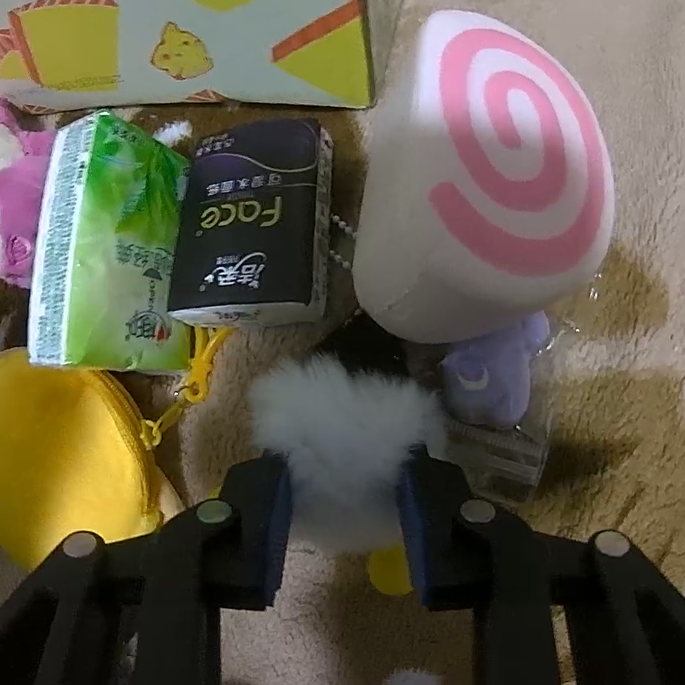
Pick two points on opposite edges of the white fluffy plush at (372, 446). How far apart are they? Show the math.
Real size ~ 3.7 cm
Endpoints: (288, 464), (445, 432)
Size in pixels = sqrt((445 - 288)**2 + (464 - 432)**2) = 160 px
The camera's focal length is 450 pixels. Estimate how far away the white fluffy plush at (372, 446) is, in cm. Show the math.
Depth = focal length * real size / size in pixels = 450 * 3.7 / 160 = 10.4 cm
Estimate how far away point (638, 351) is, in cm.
12.6
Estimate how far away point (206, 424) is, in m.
0.141
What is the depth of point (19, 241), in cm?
12.1
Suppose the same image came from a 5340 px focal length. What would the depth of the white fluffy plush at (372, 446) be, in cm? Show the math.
Depth = focal length * real size / size in pixels = 5340 * 3.7 / 160 = 123.5 cm
